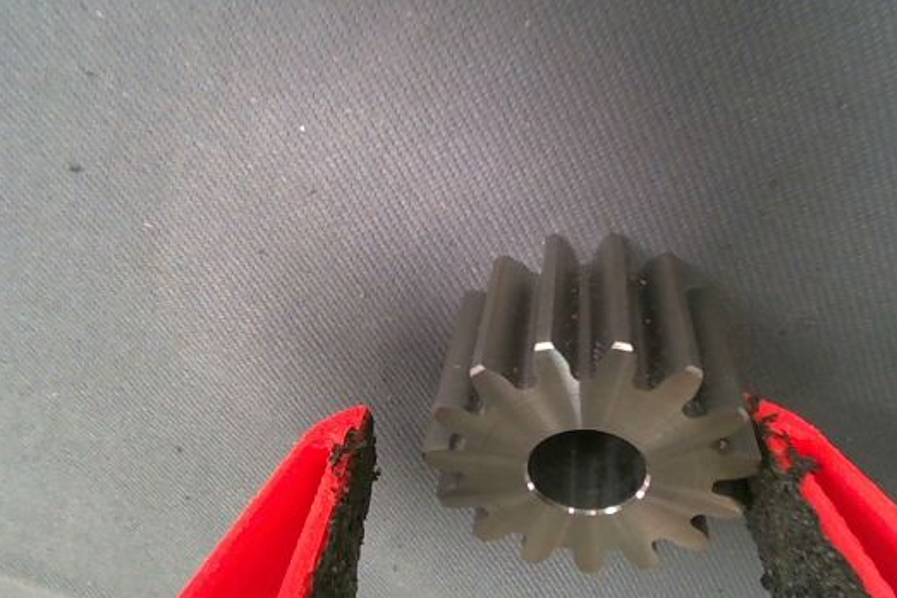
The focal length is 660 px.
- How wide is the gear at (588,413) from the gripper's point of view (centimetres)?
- 3.9 centimetres
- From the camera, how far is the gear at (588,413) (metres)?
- 0.075 metres
